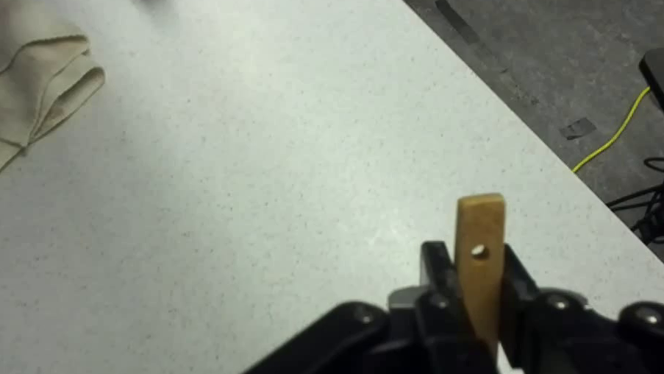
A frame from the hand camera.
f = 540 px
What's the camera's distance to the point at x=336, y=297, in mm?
about 359 mm
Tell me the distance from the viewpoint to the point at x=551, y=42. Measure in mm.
about 1707 mm
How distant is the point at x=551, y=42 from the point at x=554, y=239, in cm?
about 152.1 cm
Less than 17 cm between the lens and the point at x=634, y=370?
yes
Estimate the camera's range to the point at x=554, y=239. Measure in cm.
about 37.7 cm
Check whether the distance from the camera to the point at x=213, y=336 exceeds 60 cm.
no
